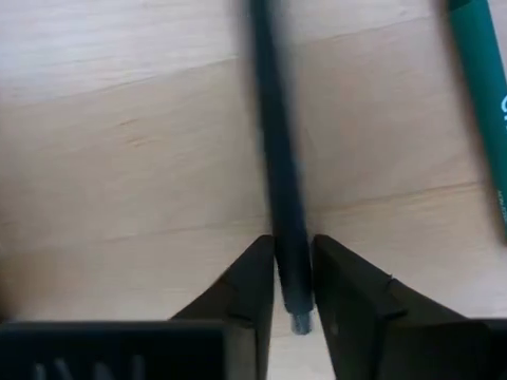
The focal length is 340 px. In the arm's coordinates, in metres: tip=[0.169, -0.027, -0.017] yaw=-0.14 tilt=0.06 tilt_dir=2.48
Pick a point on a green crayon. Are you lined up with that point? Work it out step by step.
Green crayon: at (500, 137)
Going straight down, the gripper lands at: (290, 253)
Gap right in the picture ≈ 0.056 m
Gap up in the picture ≈ 0.037 m
Picture right, in the arm's axes = (cos(yaw), sin(yaw)) = (cos(-0.14), sin(-0.14)) = (0.990, -0.140)
Picture up, in the arm's axes = (-sin(yaw), cos(yaw)) = (0.140, 0.990)
Move = gap right × picture right + gap up × picture up = 0.056 × (0.990, -0.140) + 0.037 × (0.140, 0.990) = (0.061, 0.029) m
New position = tip + move = (0.169, -0.027) + (0.061, 0.029) = (0.230, 0.002) m
Length of the move = √(0.061² + 0.029²) = 0.068 m
Lined up (within 0.02 m)? 0.068 ≥ 0.02, so no
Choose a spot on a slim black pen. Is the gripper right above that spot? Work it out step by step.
Slim black pen: at (275, 158)
Going straight down, the gripper lands at: (290, 253)
Gap right in the picture ≈ -0.005 m
Gap up in the picture ≈ 0.031 m
Picture right, in the arm's axes = (cos(yaw), sin(yaw)) = (cos(-0.14), sin(-0.14)) = (0.990, -0.140)
Picture up, in the arm's axes = (-sin(yaw), cos(yaw)) = (0.140, 0.990)
Move = gap right × picture right + gap up × picture up = -0.005 × (0.990, -0.140) + 0.031 × (0.140, 0.990) = (-0.001, 0.031) m
New position = tip + move = (0.169, -0.027) + (-0.001, 0.031) = (0.168, 0.004) m
Length of the move = √((-0.001)² + 0.031²) = 0.031 m
Lined up (within 0.02 m)? 0.031 ≥ 0.02, so no
